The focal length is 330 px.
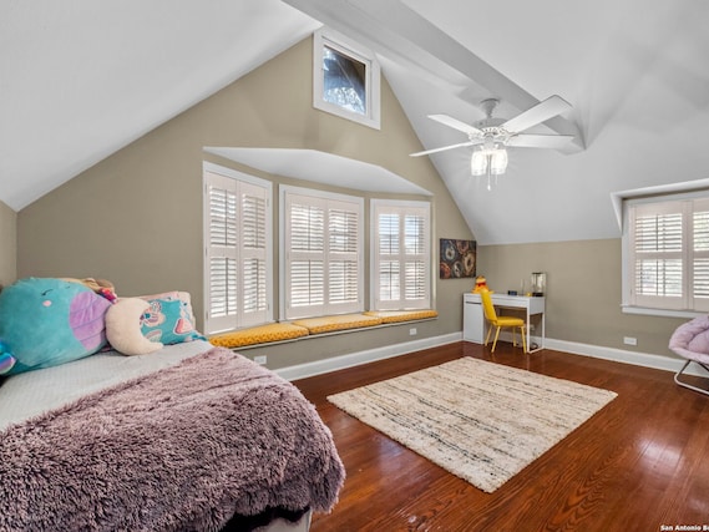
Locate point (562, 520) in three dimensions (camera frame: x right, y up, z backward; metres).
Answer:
(0.97, -1.18, -1.51)

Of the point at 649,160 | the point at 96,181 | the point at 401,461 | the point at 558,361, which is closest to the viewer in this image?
the point at 401,461

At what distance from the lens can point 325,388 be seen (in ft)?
10.5

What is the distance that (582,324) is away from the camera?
14.0 ft

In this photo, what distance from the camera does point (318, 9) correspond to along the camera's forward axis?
1.76 meters

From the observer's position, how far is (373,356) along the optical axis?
13.3ft

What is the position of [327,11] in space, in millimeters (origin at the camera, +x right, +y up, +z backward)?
(-140, 1343, -1772)

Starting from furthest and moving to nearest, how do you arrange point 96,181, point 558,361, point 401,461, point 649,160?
point 558,361, point 649,160, point 96,181, point 401,461

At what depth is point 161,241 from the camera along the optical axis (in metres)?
2.79

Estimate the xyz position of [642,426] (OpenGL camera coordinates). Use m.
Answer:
(2.10, -1.17, -2.34)

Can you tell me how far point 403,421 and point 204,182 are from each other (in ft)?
8.64

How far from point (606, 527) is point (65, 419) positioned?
2199mm

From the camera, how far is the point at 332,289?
4232 mm

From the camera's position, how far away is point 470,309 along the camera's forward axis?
4991 millimetres

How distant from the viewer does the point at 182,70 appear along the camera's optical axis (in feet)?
6.76

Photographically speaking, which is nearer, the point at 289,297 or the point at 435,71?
the point at 435,71

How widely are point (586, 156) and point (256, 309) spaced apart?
3.84 meters

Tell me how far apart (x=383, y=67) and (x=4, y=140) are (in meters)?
3.59

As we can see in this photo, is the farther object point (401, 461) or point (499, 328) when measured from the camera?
point (499, 328)

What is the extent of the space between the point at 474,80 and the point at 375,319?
2.68 m

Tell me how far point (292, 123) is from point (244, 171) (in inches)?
26.7

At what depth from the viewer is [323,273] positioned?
13.6ft

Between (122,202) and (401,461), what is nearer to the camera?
(401,461)
